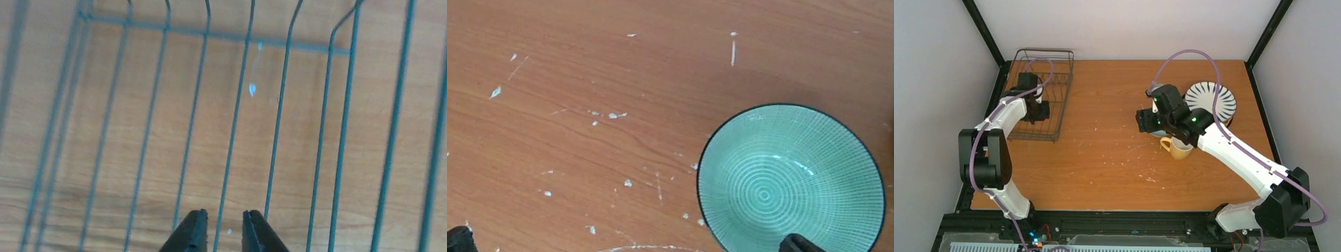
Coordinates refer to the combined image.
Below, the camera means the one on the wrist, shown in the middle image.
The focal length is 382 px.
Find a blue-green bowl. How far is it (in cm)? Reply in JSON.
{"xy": [788, 188], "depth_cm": 27.8}
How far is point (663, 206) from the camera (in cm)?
30.0
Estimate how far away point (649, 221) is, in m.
0.30
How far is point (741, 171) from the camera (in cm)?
28.3
